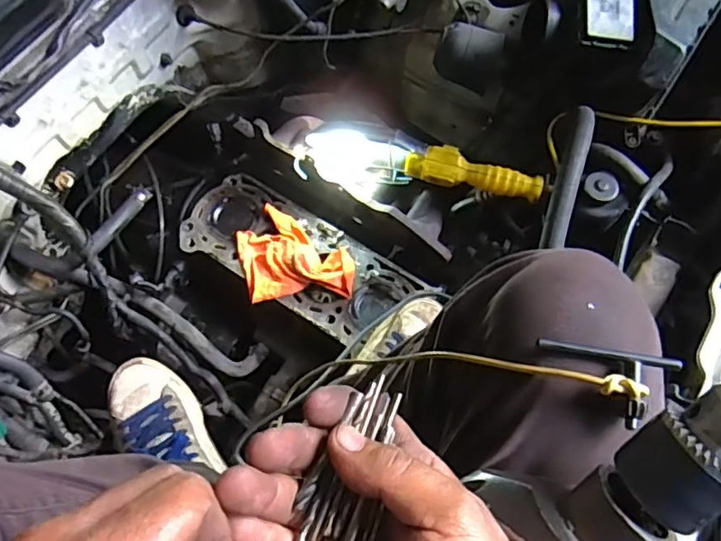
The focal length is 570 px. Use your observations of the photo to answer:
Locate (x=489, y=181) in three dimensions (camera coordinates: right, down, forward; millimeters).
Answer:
(170, -116, 741)

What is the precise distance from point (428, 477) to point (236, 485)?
75mm

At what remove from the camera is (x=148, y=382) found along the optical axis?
72.7cm

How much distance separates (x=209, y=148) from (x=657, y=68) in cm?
66.8

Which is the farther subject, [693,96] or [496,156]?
[496,156]

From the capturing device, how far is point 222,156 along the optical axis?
0.943 meters

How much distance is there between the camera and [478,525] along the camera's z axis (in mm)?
220

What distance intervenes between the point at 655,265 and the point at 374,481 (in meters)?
0.525

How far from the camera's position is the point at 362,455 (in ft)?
0.781

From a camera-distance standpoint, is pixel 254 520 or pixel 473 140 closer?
pixel 254 520

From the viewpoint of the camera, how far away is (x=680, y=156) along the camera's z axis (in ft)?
2.514

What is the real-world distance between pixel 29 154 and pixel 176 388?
1.129 feet

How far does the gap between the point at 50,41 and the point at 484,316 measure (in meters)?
0.612

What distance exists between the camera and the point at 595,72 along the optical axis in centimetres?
62.9

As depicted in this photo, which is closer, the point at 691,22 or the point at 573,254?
the point at 573,254

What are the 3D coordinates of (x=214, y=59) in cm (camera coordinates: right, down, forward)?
(-23.4, -33.9, 93.7)

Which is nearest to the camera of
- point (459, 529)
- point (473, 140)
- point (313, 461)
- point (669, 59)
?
point (459, 529)

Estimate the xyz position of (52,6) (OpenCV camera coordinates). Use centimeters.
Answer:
(-34.4, -29.6, 66.5)

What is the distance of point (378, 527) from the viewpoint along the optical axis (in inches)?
9.66

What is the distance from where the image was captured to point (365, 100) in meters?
0.993

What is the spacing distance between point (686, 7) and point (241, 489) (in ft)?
2.165

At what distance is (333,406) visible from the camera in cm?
25.3

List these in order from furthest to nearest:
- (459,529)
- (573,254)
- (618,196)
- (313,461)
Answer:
(618,196) > (573,254) > (313,461) > (459,529)
